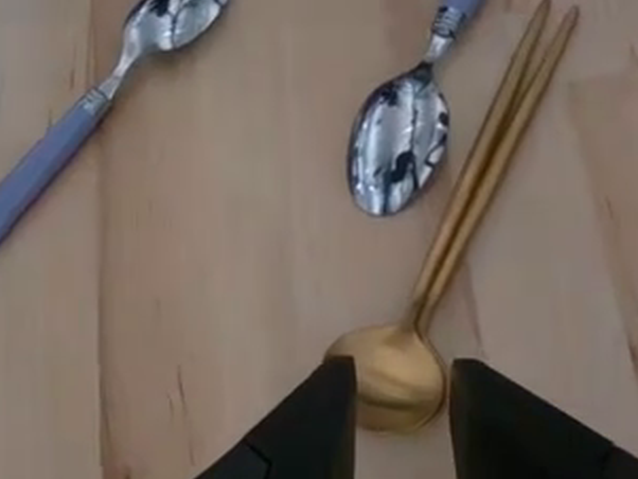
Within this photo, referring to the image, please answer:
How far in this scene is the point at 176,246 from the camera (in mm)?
265

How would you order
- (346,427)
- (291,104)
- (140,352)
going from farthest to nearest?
(291,104) > (140,352) > (346,427)

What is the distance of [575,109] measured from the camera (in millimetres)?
249

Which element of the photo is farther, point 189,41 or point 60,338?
point 189,41

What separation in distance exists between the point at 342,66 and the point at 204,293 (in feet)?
0.341

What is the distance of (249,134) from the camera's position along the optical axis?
274 millimetres

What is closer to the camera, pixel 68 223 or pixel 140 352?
pixel 140 352

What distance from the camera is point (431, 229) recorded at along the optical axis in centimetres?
24.7

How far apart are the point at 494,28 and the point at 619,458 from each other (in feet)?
0.742

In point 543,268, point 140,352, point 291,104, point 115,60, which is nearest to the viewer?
point 543,268

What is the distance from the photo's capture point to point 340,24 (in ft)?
0.925

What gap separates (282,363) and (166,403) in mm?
45

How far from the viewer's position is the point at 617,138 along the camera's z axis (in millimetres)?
243

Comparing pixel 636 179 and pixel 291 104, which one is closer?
pixel 636 179

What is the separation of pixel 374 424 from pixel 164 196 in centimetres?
12.5

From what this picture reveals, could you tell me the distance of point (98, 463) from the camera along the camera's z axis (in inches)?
9.58

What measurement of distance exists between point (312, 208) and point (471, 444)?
17.4cm

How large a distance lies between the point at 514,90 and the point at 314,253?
95 mm

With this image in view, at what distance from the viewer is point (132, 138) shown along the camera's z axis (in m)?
0.284

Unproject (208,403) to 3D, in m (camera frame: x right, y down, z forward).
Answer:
(-0.039, 0.058, 0.242)

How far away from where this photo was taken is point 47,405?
0.254 metres

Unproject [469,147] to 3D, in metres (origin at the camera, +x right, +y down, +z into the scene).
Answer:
(0.056, -0.034, 0.253)

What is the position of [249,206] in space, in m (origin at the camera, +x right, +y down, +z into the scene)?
(-0.026, -0.012, 0.264)
